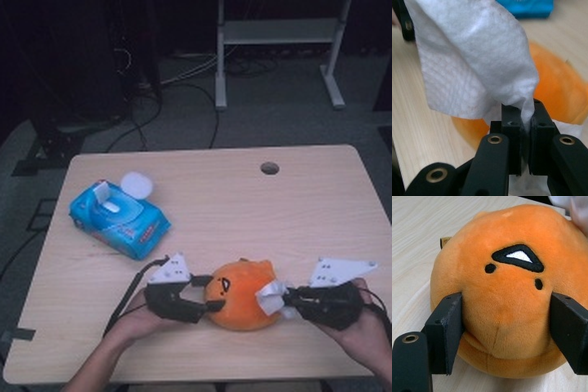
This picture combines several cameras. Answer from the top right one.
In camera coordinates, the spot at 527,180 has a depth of 8.3 cm.
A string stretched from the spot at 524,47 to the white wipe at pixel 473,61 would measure 2.5 cm.
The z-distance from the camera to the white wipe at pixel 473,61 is 8.0 cm.
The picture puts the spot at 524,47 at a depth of 8.3 cm.
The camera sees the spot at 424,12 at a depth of 7.7 cm.
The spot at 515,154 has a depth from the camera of 7.5 cm.
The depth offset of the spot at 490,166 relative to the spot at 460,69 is -3.8 cm.
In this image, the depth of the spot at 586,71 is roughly 25.4 cm.
